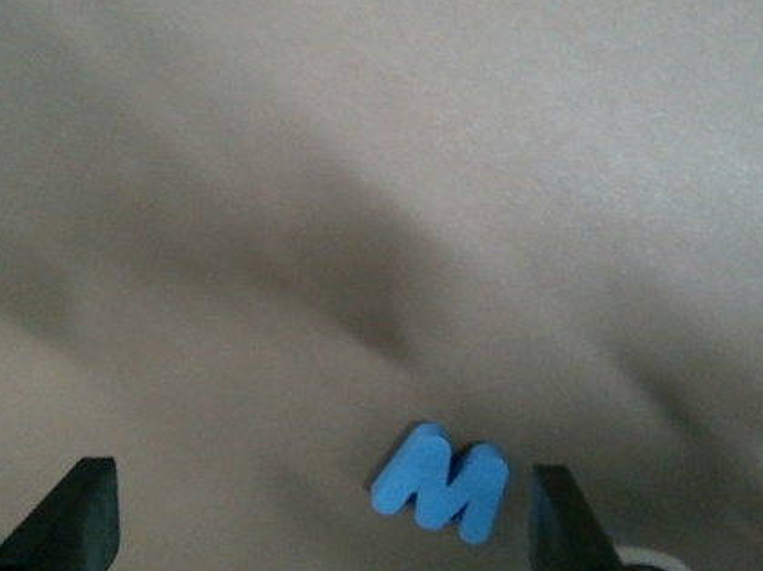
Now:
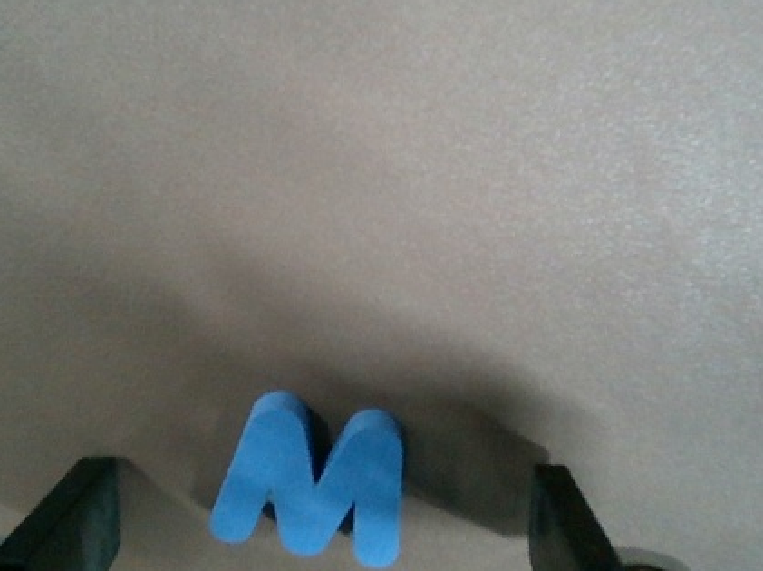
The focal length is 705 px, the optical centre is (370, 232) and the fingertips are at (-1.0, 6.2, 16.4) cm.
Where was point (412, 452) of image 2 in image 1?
[513, 474]
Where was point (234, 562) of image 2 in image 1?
[384, 526]
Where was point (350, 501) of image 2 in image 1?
[466, 500]
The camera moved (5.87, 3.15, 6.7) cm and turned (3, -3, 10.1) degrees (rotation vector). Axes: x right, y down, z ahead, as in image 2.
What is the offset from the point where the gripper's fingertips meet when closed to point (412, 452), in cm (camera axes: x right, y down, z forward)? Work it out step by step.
Match in image 1: (513, 474)
Lens distortion: small
With the camera's turn undone = (513, 474) rotated by (-3, 3, -10.1) degrees = (600, 486)
Shift in x = 600 - 412 = 188 px
Pixels from centre = 600 - 370 = 230 px
Depth = (focal length · move right - pixels from centre · move ahead) / shift = (705 · 5.87 - 230 · 6.7) / 188 = (4138.35 - 1541) / 188 = 2597.35 / 188 = 13.8 cm
Right of the camera = (x - centre x) · depth / focal length = (412 - 370) · 13.8 / 705 = 0.8 cm
Down from the camera = (y - centre y) · depth / focal length = (452 - 232) · 13.8 / 705 = 4.3 cm
Offset = (right, down, depth) - fingertips = (0.8, 4.3, 13.8) - (-1.0, 6.2, 16.4) = (1.8, -1.9, -2.6) cm
If I closed now, would that point be between the fingertips? no
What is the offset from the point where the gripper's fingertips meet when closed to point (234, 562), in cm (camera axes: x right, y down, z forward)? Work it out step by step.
Match in image 1: (384, 526)
Lens distortion: small
With the camera's turn undone = (384, 526) rotated by (-3, 3, -10.1) degrees = (478, 561)
Shift in x = 478 - 234 = 244 px
Pixels from centre = 478 - 370 = 108 px
Depth = (focal length · move right - pixels from centre · move ahead) / shift = (705 · 5.87 - 108 · 6.7) / 244 = (4138.35 - 723.6) / 244 = 3414.75 / 244 = 14.0 cm
Right of the camera = (x - centre x) · depth / focal length = (234 - 370) · 14.0 / 705 = -2.7 cm
Down from the camera = (y - centre y) · depth / focal length = (562 - 232) · 14.0 / 705 = 6.6 cm
Offset = (right, down, depth) - fingertips = (-2.7, 6.6, 14.0) - (-1.0, 6.2, 16.4) = (-1.7, 0.4, -2.4) cm
If I closed now, would that point be between the fingertips? yes
